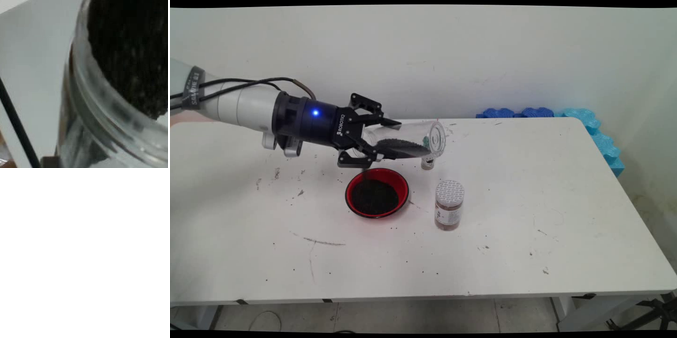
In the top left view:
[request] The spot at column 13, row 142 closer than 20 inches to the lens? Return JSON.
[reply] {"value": false}
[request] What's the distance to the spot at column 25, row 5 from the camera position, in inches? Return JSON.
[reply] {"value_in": 39.8}
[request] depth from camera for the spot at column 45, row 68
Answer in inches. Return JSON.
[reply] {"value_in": 39.7}
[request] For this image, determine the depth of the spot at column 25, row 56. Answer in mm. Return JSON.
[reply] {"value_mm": 1019}
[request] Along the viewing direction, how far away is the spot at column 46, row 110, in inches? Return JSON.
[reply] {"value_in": 39.8}
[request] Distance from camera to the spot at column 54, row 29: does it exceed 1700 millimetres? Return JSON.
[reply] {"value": false}
